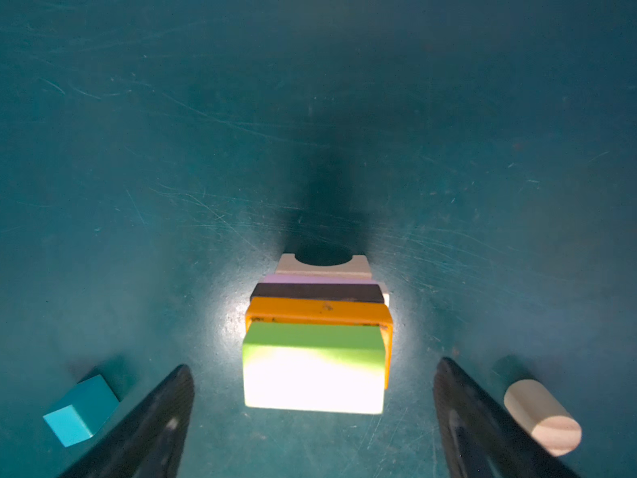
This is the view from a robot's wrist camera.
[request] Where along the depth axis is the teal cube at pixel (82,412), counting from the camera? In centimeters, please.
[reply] That's 20.8 centimeters.
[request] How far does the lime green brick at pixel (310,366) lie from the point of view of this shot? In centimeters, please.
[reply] That's 9.4 centimeters.
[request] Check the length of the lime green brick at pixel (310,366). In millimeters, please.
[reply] Around 49 millimeters, longest side.
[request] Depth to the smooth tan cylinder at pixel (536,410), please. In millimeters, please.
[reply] Looks like 180 millimeters.
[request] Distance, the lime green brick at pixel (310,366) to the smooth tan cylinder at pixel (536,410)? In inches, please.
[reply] It comes to 7.4 inches.
